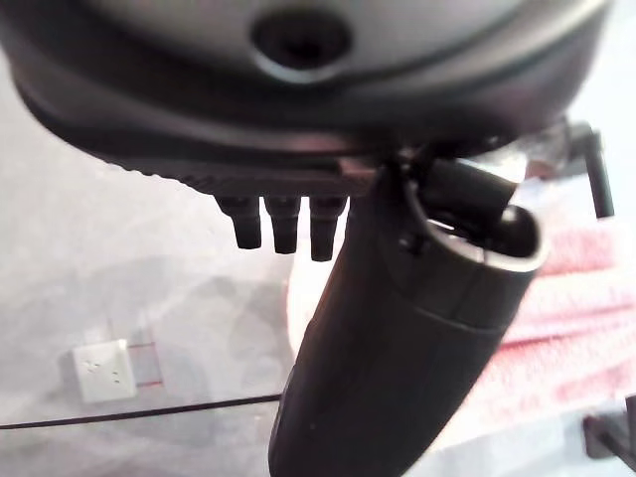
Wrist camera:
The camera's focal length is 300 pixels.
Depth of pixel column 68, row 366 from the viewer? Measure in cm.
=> 49.4
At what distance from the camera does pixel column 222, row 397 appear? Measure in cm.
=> 47.7
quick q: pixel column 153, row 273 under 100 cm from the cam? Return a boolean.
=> True
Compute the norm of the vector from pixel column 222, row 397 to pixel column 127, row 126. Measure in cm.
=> 51.4
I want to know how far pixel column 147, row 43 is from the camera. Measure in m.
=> 0.039
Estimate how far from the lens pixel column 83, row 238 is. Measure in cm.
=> 46.9
